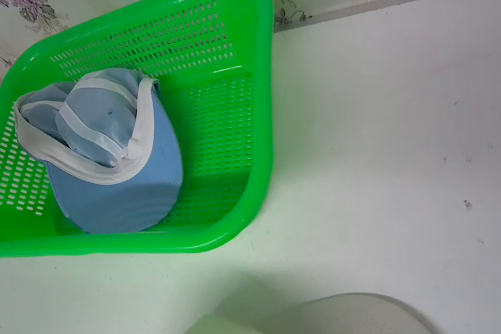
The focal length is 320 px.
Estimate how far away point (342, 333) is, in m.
0.268
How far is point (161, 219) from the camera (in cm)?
36.6
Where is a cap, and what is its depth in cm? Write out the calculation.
Pixel: (101, 136)
Endpoints: (48, 173), (173, 132)
Apparent span = sqrt((173 - 48)**2 + (173 - 132)**2) = 132 px
Physical span ~ 15.8 cm
Depth = focal length * physical span / apparent span = 320 * 15.8 / 132 = 38.3 cm
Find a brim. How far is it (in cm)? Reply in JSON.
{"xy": [356, 327], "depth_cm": 26.5}
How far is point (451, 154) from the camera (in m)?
0.279
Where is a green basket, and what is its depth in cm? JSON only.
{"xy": [193, 36], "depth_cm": 37.4}
